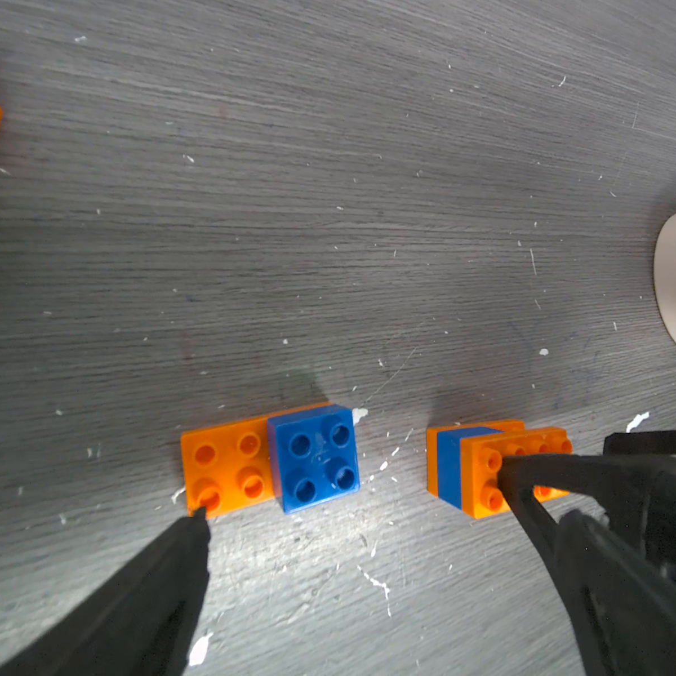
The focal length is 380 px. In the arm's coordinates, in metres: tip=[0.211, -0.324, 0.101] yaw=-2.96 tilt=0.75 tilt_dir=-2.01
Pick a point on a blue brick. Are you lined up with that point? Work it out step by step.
Blue brick: pixel (312, 437)
Going straight down, the gripper lands at: (307, 487)
Offset right in the picture ≈ 0.002 m
Offset up in the picture ≈ 0.016 m
Picture right, in the arm's axes = (cos(yaw), sin(yaw)) = (cos(-2.96), sin(-2.96)) = (-0.984, -0.181)
Picture up, in the arm's axes = (-sin(yaw), cos(yaw)) = (0.181, -0.984)
Move = offset right · picture right + offset up · picture up = 0.002 · (-0.984, -0.181) + 0.016 · (0.181, -0.984) = (0.001, -0.016) m
Target = tip + move = (0.211, -0.324) + (0.001, -0.016) = (0.212, -0.340) m
Length of the move = √(0.001² + (-0.016)²) = 0.016 m
Lined up (within 0.02 m)? 0.016 < 0.02, so yes
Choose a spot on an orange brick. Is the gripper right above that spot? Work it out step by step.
Orange brick: pixel (485, 452)
Going straight down, the gripper lands at: (307, 487)
Offset right in the picture ≈ 0.077 m
Offset up in the picture ≈ 0.006 m
Picture right, in the arm's axes = (cos(yaw), sin(yaw)) = (cos(-2.96), sin(-2.96)) = (-0.984, -0.181)
Picture up, in the arm's axes = (-sin(yaw), cos(yaw)) = (0.181, -0.984)
Move = offset right · picture right + offset up · picture up = 0.077 · (-0.984, -0.181) + 0.006 · (0.181, -0.984) = (-0.075, -0.020) m
Target = tip + move = (0.211, -0.324) + (-0.075, -0.020) = (0.136, -0.344) m
Length of the move = √((-0.075)² + (-0.020)²) = 0.078 m
Lined up (within 0.02 m)? 0.078 ≥ 0.02, so no
